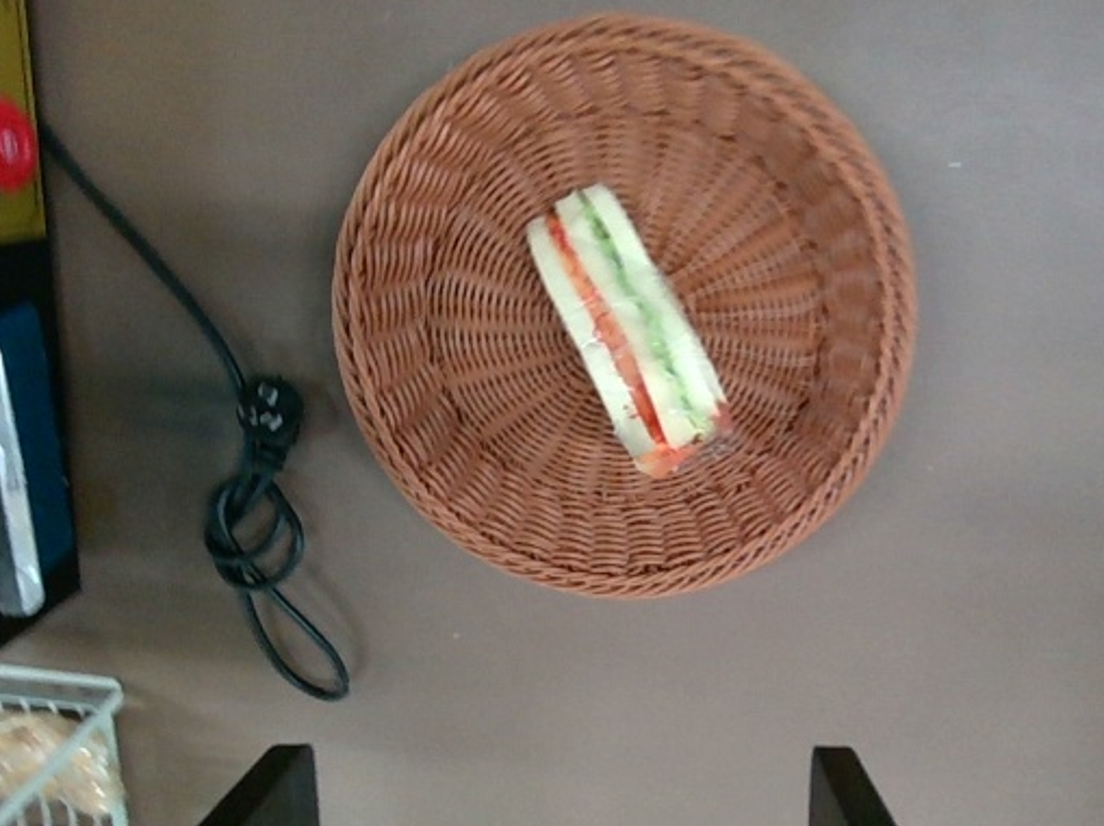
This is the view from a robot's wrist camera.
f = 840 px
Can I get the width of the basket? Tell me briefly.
About 29.0 centimeters across.
